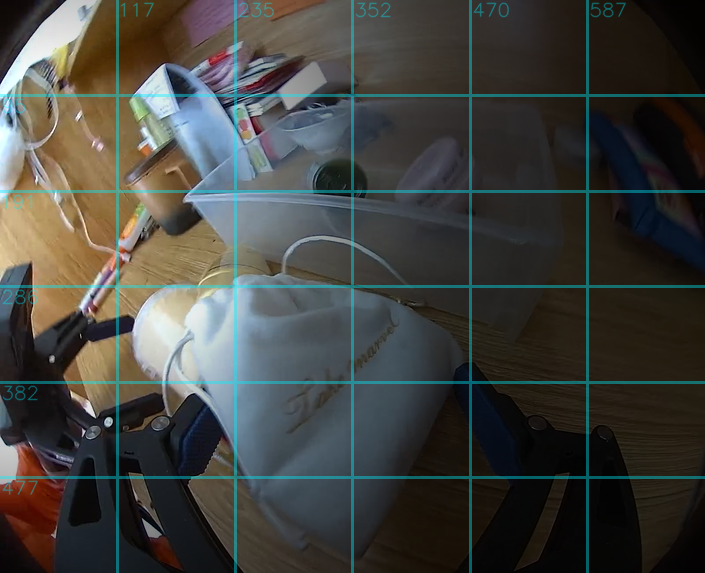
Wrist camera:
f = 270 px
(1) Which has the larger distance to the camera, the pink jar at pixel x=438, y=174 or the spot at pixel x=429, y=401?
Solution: The pink jar at pixel x=438, y=174
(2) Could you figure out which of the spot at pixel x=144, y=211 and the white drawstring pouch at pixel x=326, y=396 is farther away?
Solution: The spot at pixel x=144, y=211
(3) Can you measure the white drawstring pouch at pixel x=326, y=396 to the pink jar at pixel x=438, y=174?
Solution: Around 13.0 cm
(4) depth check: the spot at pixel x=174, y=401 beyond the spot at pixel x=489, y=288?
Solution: Yes
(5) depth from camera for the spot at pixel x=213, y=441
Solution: Around 7.8 cm
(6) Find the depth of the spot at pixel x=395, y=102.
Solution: Around 19.5 cm
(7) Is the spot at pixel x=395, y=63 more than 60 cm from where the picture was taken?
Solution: No
